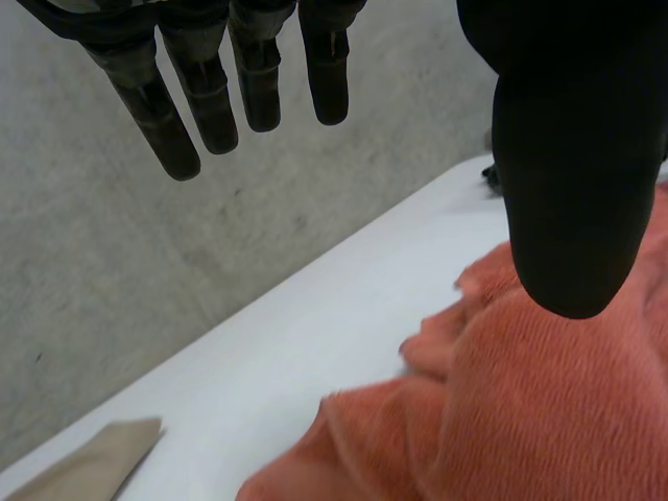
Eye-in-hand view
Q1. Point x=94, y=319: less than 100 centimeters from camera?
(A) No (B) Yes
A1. (B)

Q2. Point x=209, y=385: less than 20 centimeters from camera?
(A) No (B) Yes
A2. (A)

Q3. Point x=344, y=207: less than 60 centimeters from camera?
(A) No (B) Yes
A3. (A)

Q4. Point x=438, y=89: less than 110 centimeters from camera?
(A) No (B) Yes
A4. (B)

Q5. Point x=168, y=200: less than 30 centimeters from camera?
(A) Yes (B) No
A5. (B)

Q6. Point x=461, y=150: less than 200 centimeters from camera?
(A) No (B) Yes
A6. (B)

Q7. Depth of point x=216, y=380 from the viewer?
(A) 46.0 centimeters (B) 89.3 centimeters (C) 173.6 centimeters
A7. (A)

